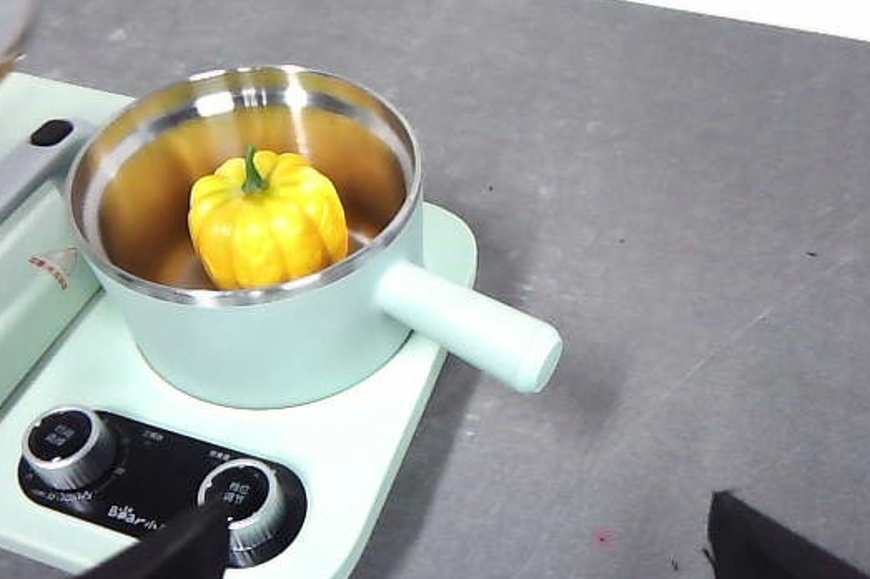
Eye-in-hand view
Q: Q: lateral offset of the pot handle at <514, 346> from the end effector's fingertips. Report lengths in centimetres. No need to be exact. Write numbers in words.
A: Right by two centimetres.
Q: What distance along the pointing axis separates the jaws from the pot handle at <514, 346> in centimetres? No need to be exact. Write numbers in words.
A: Eighteen centimetres.
